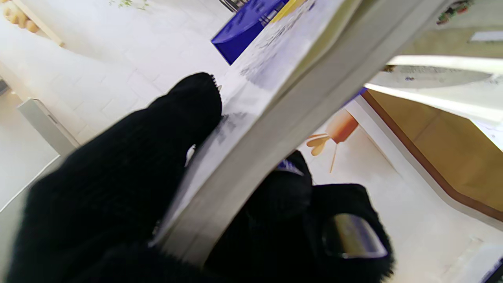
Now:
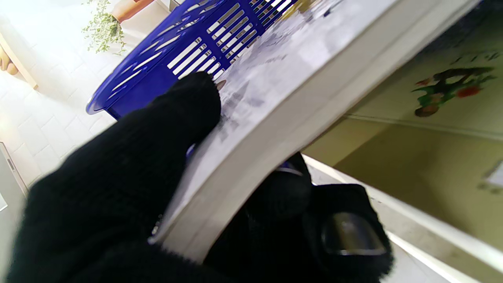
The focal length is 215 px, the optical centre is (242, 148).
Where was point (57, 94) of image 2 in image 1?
[87, 51]
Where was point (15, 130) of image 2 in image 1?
[48, 87]
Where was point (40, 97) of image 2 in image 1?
[69, 54]
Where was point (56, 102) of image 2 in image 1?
[87, 59]
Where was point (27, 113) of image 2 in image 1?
[58, 70]
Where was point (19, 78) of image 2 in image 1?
[42, 36]
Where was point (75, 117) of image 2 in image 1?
[109, 72]
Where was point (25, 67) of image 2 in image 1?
[46, 24]
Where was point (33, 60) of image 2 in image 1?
[53, 17]
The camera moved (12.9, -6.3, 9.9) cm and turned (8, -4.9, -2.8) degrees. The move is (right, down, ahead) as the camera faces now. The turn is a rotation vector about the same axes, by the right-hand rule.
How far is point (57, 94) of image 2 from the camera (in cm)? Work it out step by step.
Same point in image 1: (87, 51)
Lens distortion: small
Corrected for the turn = (87, 51) rotated by (-8, 4.9, 2.8) degrees = (124, 83)
Disparity in x = 124 - 57 = 67 px
Pixels from centre = 124 - 242 = -118 px
Depth = (focal length * move right - pixels from centre * move ahead) / disparity = (215 * 12.9 - (-118) * 9.9) / 67 = (2773.5 - (-1168.2)) / 67 = 3941.7 / 67 = 58.8 cm
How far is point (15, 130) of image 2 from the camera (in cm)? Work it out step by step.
Same point in image 1: (48, 87)
Lens distortion: too large to triangulate
Depth ≈ 58.3 cm
